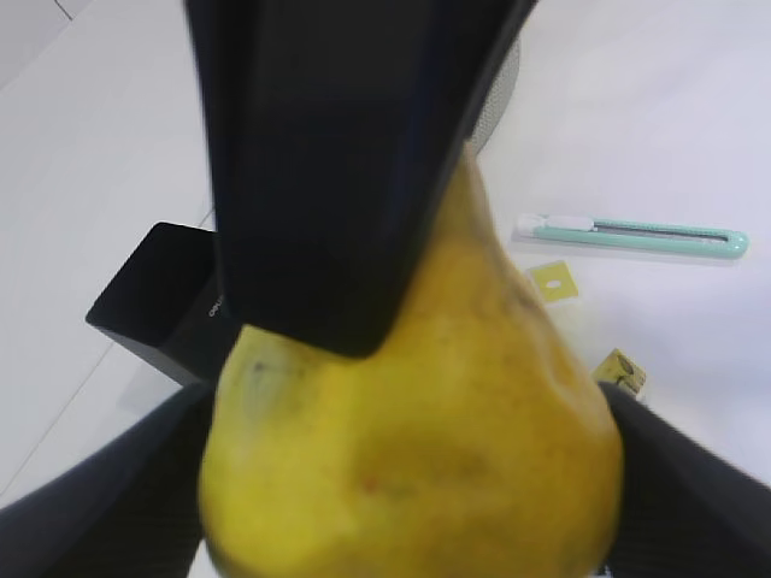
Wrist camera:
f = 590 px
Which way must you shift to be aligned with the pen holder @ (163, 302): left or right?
left
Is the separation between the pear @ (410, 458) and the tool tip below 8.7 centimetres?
yep
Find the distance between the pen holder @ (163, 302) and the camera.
33.0 centimetres
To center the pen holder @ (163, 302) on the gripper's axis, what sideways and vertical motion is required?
12.7 centimetres to the left / 6.3 centimetres down
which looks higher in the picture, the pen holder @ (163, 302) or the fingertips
the pen holder @ (163, 302)
